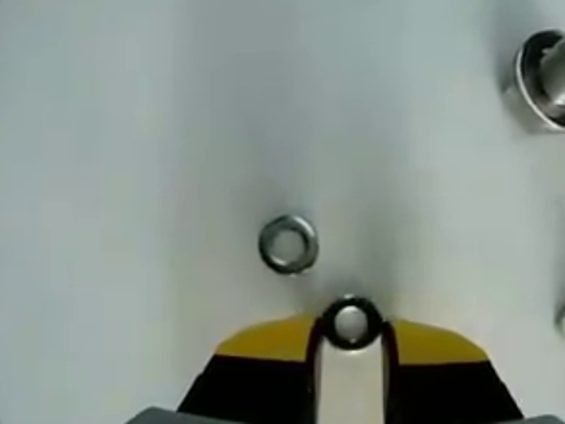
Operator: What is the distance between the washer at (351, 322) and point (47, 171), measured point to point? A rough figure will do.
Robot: 13 centimeters.
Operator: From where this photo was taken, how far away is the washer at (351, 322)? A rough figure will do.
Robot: 12 centimeters.
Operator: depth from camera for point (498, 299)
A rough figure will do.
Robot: 12 centimeters.
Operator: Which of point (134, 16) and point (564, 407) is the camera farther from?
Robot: Point (134, 16).
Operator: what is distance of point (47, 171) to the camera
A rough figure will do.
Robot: 15 centimeters.
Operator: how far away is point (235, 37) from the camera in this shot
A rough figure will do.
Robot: 14 centimeters.
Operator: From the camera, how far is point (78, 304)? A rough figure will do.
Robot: 14 centimeters.
